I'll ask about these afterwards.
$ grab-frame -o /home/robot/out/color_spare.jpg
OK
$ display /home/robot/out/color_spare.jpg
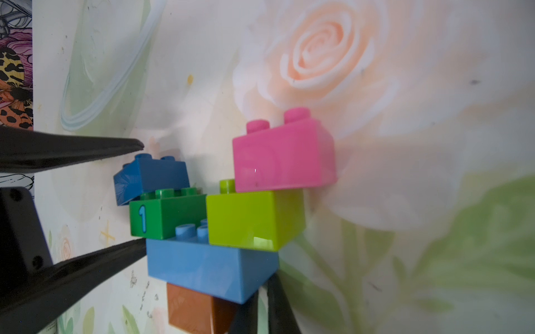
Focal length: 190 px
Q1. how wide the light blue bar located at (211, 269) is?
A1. 2.1 centimeters

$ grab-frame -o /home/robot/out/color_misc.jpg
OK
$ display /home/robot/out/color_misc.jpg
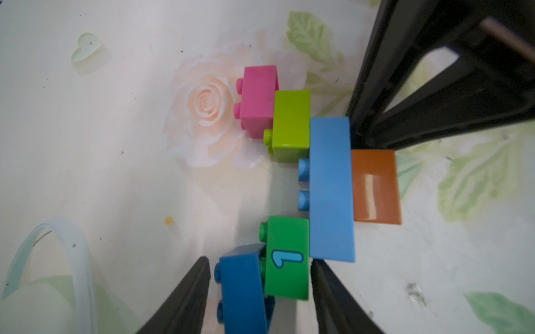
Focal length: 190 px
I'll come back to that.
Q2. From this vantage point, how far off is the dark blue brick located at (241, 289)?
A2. 8.8 centimeters

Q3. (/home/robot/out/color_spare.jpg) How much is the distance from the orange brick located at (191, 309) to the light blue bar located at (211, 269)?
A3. 2.5 centimeters

